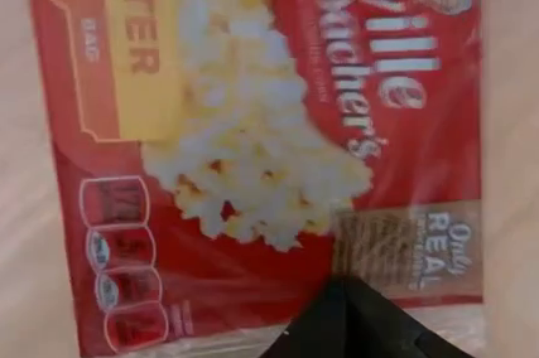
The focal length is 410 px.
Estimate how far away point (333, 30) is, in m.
0.100
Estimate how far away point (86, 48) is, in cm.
9.0
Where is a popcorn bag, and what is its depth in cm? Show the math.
Location: (265, 117)
Edges: (58, 177), (478, 175)
Apparent size = sqrt((478 - 58)**2 + (177 - 175)**2) = 420 px
Physical size ~ 10.6 cm
Distance = focal length * physical size / apparent size = 410 * 10.6 / 420 = 10.3 cm
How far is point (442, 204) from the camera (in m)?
0.110
